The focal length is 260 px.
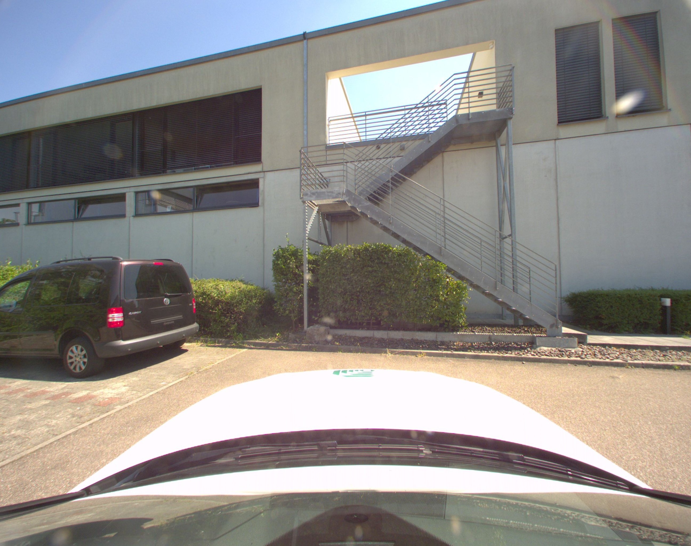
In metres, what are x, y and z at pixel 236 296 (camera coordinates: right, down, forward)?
(-2.69, 0.59, 6.09)

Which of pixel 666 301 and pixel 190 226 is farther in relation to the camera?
pixel 190 226

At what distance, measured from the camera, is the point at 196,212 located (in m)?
9.37

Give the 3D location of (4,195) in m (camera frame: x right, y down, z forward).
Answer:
(-15.49, -3.36, 11.56)

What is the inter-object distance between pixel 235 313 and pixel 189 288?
3.93ft

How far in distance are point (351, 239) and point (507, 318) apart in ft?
16.0

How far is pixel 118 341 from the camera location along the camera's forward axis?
3931mm

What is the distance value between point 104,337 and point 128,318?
0.39m

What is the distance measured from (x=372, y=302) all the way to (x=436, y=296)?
1.38m

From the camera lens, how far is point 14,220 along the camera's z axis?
1281 centimetres

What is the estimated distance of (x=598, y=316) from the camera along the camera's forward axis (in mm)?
6054

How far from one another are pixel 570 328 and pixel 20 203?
68.0 feet

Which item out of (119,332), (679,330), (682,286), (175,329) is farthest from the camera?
(682,286)

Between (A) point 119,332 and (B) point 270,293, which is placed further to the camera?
(B) point 270,293

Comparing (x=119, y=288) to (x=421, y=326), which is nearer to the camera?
(x=119, y=288)

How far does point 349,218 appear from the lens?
26.5 ft

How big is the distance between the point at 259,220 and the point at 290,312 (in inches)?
160

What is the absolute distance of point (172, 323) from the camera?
4.73m

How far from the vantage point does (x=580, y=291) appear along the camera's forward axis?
6.11 meters

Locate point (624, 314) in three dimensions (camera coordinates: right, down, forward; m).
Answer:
(5.86, 0.90, 5.53)

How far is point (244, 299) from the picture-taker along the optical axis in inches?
249

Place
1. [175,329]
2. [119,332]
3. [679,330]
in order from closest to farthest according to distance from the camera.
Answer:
[119,332] < [175,329] < [679,330]

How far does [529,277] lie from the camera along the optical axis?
19.7ft
